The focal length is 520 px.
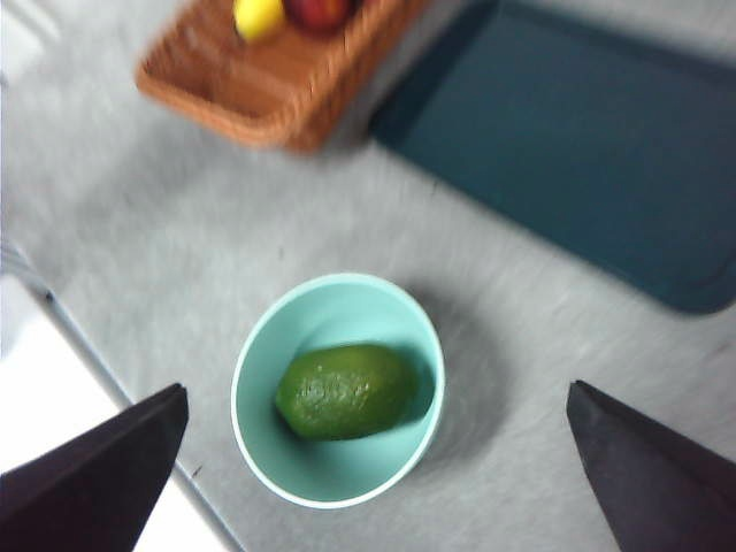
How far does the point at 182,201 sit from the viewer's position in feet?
1.44

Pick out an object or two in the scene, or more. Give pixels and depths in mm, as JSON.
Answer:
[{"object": "teal bowl", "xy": [259, 380], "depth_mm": 294}, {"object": "avocado", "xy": [346, 390], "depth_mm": 268}]

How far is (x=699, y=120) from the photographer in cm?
30.9

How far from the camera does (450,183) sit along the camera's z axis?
0.35m

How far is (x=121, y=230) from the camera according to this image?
0.45 meters

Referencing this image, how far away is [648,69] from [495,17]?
12.2 cm

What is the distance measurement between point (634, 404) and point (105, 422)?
0.826 ft

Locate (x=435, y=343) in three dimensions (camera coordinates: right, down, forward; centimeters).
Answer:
(2.8, 3.4, 25.2)

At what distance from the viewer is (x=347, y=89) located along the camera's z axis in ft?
1.29

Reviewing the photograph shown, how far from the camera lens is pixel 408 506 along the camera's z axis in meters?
0.29

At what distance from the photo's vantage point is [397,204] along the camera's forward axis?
0.36 meters

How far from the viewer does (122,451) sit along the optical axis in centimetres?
9.6

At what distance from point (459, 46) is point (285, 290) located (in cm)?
22.6

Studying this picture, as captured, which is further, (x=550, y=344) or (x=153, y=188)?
(x=153, y=188)

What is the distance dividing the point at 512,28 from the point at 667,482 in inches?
14.69

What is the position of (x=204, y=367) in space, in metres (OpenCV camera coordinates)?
(-0.123, 0.066, 0.369)

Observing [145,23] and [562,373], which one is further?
[145,23]

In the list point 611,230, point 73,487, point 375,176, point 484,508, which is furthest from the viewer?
point 375,176
